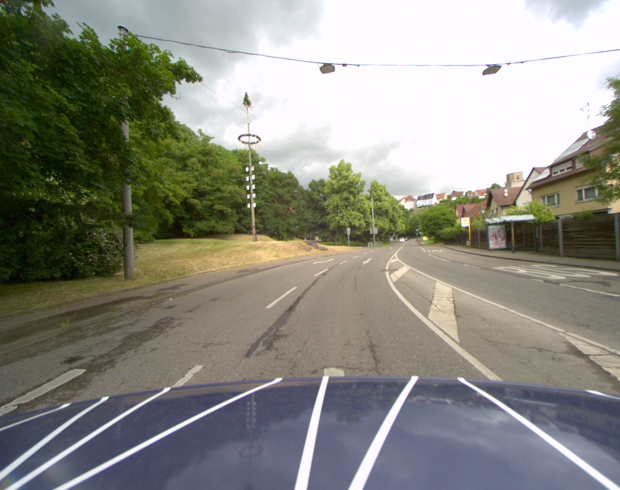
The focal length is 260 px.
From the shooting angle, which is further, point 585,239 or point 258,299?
point 585,239

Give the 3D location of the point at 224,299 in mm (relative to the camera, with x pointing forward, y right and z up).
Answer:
(8221, -2557, -1659)

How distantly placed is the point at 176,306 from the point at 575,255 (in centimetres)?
1811

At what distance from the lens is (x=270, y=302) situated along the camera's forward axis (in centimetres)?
765

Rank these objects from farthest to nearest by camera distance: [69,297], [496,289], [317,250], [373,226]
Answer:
[373,226], [317,250], [69,297], [496,289]

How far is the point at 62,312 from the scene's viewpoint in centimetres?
712

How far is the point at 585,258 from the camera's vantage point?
12075mm

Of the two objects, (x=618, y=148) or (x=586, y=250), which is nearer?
(x=618, y=148)

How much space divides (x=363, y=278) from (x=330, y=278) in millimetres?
1469

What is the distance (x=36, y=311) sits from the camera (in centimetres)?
712

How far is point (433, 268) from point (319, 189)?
50.5 m

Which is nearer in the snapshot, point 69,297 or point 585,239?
point 69,297

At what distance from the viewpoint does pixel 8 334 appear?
553 centimetres

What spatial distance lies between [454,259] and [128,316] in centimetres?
1913

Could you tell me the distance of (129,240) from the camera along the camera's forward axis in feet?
34.6

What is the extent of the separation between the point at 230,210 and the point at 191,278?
93.5 ft

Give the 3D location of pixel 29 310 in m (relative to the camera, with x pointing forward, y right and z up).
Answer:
(7.15, -7.06, -1.66)

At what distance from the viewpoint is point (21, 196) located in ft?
17.5

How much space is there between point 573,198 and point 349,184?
27.7 meters

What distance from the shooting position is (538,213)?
17654mm

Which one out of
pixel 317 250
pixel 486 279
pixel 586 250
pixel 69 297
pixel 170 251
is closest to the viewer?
pixel 69 297

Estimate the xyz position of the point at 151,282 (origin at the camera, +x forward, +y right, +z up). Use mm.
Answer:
(10790, -6186, -1485)

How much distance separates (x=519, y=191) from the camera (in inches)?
1818
